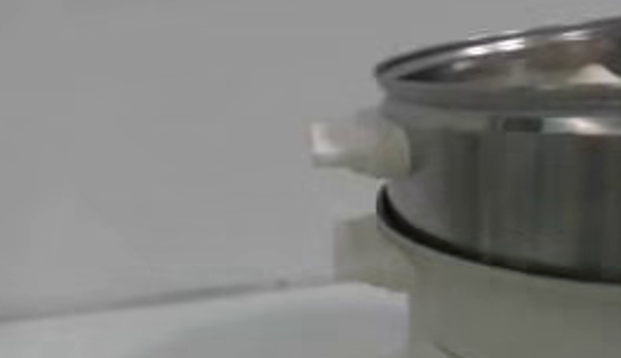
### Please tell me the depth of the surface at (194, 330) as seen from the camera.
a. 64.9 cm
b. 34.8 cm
a

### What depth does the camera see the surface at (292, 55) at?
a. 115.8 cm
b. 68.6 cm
b

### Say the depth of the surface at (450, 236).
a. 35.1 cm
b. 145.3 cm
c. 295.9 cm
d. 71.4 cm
a

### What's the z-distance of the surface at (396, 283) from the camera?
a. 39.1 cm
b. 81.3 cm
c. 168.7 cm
a

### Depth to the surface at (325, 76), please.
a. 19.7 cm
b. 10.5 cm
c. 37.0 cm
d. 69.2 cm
d

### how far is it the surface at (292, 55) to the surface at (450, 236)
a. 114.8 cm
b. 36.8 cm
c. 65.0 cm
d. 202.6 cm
b

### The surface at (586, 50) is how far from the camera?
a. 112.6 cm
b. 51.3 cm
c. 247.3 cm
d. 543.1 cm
b

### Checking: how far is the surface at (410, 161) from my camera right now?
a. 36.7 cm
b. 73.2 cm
a

